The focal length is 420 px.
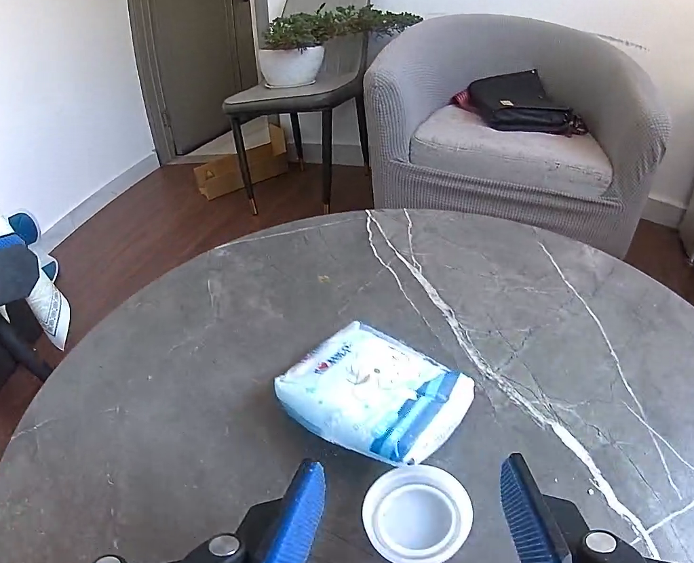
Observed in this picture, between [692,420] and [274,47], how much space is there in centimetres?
134.5

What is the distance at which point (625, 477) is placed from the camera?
0.444 feet

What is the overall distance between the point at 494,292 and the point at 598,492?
0.134 metres

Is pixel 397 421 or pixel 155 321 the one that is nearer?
pixel 397 421

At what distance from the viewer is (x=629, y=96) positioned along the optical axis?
2.421 feet

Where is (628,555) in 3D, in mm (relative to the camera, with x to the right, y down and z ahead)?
(53, 51, 53)

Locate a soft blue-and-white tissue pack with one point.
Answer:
[376, 390]

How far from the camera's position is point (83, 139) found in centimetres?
172.0

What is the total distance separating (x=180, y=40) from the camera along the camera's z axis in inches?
78.21

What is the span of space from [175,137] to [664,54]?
238.7 cm

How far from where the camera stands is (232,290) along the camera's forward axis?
0.267 meters

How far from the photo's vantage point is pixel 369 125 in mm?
962

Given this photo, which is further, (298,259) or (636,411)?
(298,259)

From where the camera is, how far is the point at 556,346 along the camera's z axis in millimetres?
201

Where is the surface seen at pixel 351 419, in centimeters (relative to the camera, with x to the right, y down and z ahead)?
(0.1, 5.0, 14.4)

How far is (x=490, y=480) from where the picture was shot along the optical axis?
148mm

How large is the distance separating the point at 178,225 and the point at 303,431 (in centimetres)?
154.3

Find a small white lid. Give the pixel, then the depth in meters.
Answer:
(418, 517), 0.139 meters

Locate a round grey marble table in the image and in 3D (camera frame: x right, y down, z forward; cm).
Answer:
(650, 441), at (14.1, 7.0, 14.6)

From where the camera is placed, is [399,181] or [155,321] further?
[399,181]
